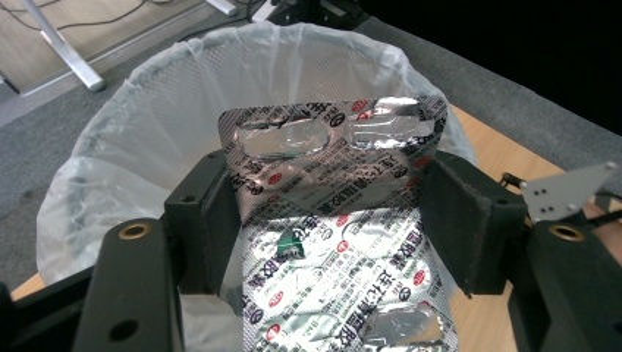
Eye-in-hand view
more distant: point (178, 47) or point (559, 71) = point (559, 71)
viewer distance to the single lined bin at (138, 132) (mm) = 214
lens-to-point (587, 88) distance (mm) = 1078
